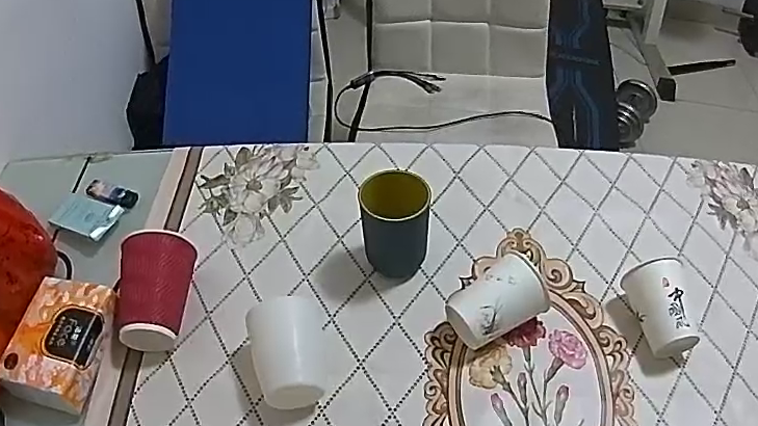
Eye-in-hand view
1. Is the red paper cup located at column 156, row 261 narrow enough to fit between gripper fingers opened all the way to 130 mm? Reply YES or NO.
YES
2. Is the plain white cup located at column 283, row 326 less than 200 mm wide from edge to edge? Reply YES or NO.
YES
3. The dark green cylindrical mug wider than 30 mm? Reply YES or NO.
YES
